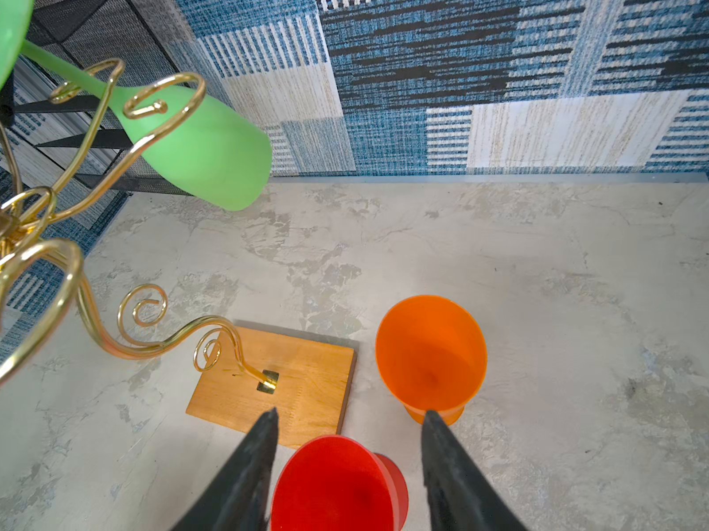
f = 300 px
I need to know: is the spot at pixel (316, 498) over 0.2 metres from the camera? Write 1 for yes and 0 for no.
1

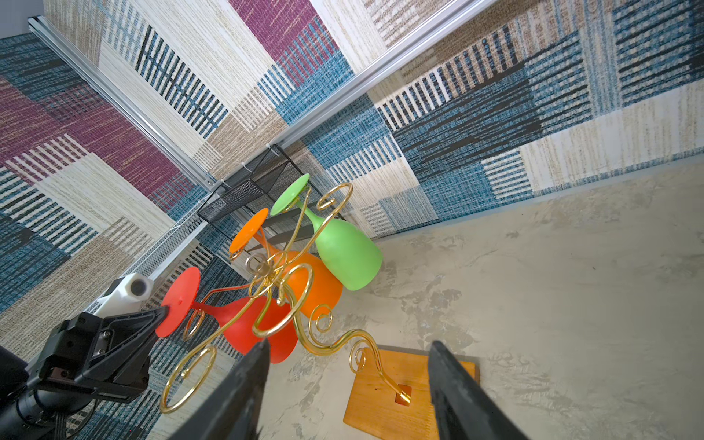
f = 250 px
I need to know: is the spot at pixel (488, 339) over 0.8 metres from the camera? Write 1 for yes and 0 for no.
0

